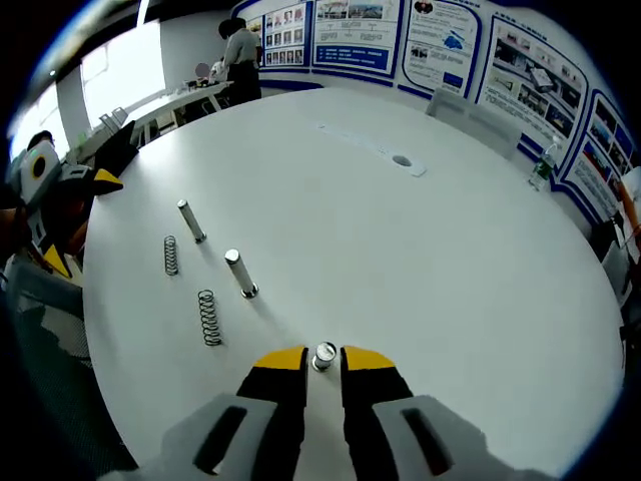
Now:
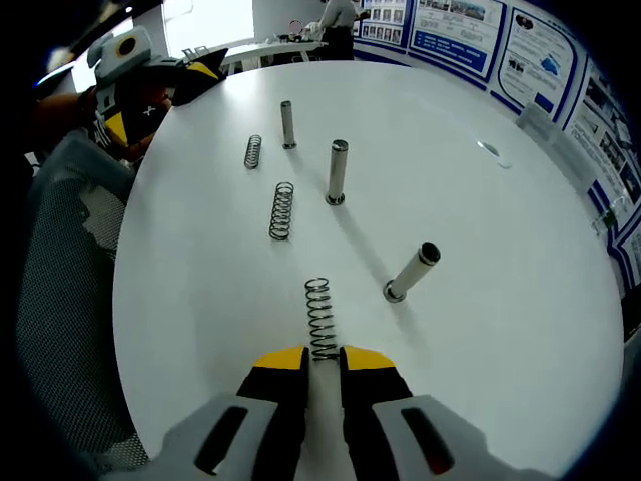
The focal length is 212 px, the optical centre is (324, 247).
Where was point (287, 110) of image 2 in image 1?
[187, 211]
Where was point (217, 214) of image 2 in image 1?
[161, 328]
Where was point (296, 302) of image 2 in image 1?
hidden
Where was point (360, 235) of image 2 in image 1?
[279, 320]
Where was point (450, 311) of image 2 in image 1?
hidden
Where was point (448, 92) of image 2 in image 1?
[353, 107]
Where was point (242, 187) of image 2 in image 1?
[172, 296]
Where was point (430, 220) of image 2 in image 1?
[342, 280]
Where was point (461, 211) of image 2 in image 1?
[374, 255]
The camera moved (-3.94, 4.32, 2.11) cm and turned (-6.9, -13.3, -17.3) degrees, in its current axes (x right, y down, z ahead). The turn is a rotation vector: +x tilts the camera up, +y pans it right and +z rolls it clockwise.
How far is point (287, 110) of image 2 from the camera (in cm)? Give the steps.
Same point in image 1: (187, 211)
Lens distortion: too large to triangulate
Estimated depth ≈ 18.2 cm
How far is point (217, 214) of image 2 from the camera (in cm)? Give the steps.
Same point in image 1: (161, 328)
Lens distortion: too large to triangulate
Estimated depth ≈ 17.3 cm
